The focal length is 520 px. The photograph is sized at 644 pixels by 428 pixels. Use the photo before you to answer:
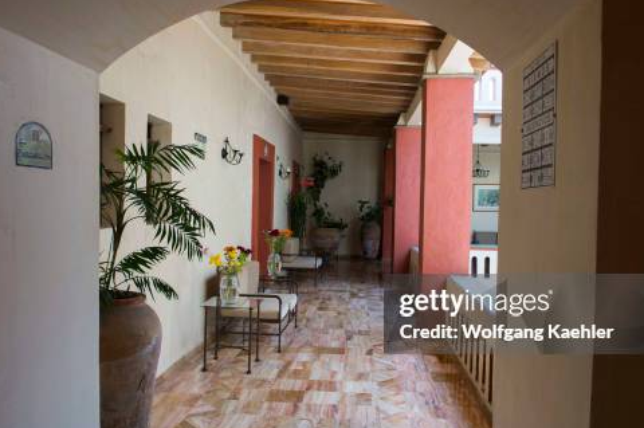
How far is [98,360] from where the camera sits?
2005 millimetres

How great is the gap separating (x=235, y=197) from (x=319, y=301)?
2.12 metres

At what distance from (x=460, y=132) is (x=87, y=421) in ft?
13.9

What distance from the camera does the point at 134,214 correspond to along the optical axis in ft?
11.1

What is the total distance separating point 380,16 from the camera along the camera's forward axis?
4.23m

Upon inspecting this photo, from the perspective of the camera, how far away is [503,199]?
6.26 ft

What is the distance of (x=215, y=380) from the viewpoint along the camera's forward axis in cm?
389

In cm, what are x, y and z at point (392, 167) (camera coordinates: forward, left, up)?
(1042, -139, 93)

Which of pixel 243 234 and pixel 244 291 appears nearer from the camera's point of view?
pixel 244 291

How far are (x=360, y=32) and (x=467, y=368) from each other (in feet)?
9.84

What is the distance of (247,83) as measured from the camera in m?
6.35

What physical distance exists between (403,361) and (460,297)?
832 millimetres

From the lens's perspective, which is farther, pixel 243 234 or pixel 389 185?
pixel 389 185

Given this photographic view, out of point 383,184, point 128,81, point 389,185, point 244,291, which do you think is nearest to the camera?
point 128,81

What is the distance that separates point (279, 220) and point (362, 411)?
19.9ft

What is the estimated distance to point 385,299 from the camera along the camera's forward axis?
741 cm

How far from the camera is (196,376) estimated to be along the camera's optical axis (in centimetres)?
396

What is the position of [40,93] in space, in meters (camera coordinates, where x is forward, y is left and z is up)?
(1.58, 0.86, 0.37)

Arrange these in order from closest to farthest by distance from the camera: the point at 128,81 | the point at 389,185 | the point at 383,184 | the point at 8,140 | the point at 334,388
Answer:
the point at 8,140 → the point at 128,81 → the point at 334,388 → the point at 389,185 → the point at 383,184

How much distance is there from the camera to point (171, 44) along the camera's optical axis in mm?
3844

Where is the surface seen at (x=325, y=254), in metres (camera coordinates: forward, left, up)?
(11.30, -0.07, -0.87)

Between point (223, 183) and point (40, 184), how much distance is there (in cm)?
373

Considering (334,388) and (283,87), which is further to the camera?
(283,87)
